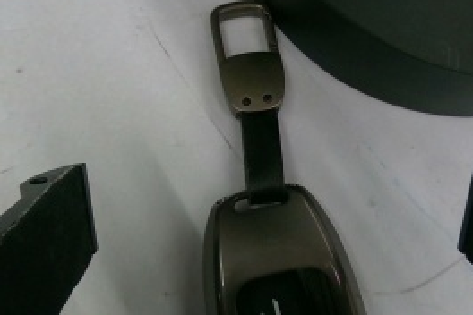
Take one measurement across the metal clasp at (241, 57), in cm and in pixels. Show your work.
Real size ≈ 1.9 cm
Edge pixels: (219, 62), (277, 51)
Apparent size = sqrt((277 - 219)^2 + (62 - 51)^2) = 59 px
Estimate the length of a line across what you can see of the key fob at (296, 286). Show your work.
Real size ≈ 3.9 cm
Edge pixels: (207, 300), (354, 278)
Apparent size = sqrt((354 - 207)^2 + (300 - 278)^2) = 149 px
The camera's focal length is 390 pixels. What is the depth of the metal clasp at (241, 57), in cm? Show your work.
Distance from the camera = focal length * real size / apparent size = 390 * 1.9 / 59 = 12.6 cm
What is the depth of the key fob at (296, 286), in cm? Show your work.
Distance from the camera = focal length * real size / apparent size = 390 * 3.9 / 149 = 10.2 cm
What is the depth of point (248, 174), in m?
0.11
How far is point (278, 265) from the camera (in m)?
0.10
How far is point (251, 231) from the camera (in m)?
0.10
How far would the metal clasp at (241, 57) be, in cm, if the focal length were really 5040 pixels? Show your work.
Distance from the camera = focal length * real size / apparent size = 5040 * 1.9 / 59 = 162.3 cm
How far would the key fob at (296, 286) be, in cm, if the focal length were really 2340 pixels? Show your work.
Distance from the camera = focal length * real size / apparent size = 2340 * 3.9 / 149 = 61.2 cm
